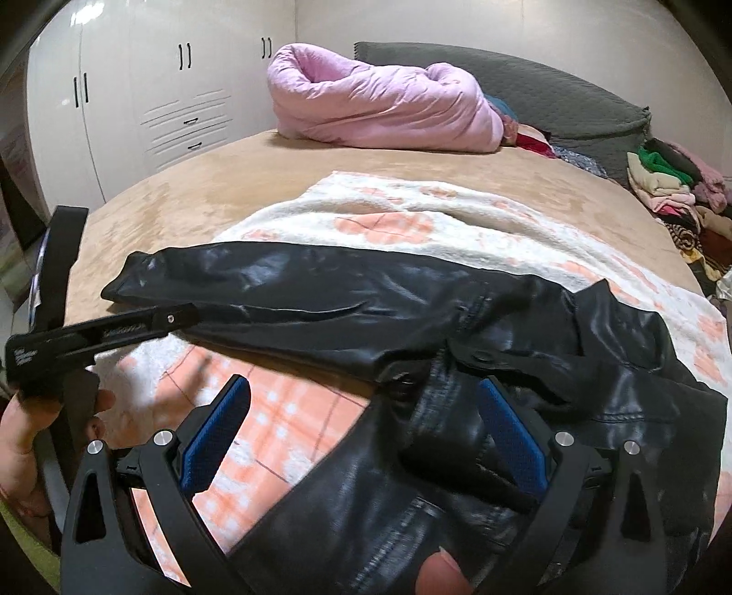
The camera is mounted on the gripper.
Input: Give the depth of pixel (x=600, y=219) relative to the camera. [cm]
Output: 55.0
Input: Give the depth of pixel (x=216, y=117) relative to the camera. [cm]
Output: 159.5
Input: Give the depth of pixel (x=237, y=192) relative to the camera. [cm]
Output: 53.1
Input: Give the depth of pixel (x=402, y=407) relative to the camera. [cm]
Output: 19.0
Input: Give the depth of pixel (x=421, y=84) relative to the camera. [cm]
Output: 67.0
